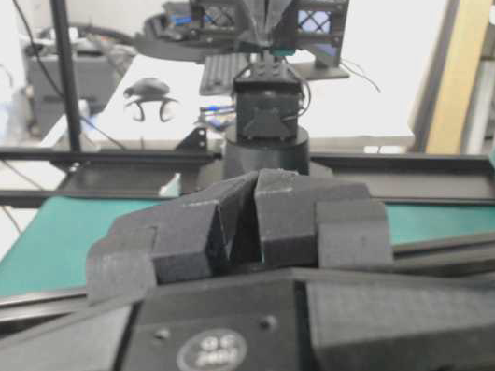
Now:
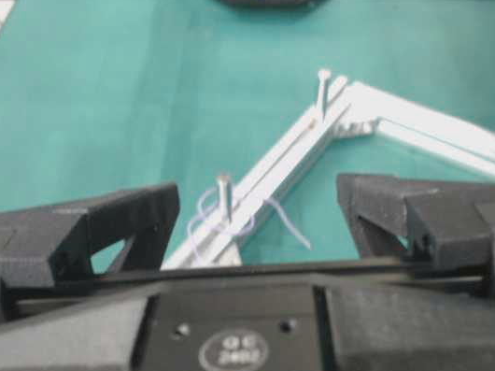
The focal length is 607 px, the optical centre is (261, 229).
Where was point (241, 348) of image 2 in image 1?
moved
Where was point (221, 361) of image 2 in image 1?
moved
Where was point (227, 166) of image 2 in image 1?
out of view
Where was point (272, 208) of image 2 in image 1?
out of view
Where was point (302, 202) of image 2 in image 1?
out of view
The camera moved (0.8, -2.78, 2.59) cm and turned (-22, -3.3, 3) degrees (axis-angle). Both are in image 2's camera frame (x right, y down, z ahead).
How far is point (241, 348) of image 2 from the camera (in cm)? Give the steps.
Match in image 1: it moved, so can't triangulate
Depth ≈ 8.8 cm
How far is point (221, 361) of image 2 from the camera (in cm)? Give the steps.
Match in image 1: it moved, so can't triangulate
Depth ≈ 8.6 cm
